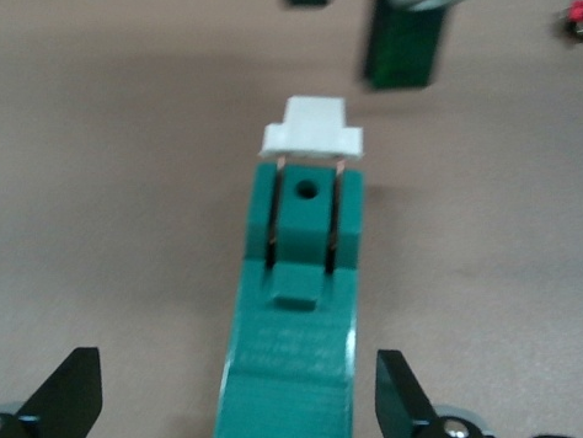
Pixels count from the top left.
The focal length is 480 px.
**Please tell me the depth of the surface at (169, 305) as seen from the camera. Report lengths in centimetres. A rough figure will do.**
~20 cm

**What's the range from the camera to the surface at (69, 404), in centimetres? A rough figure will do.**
~13 cm

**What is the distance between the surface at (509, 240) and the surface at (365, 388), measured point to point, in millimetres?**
~94 mm

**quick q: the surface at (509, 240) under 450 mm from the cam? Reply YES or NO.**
YES

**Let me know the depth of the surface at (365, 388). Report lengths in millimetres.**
~183 mm

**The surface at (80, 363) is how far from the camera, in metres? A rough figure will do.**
~0.14 m

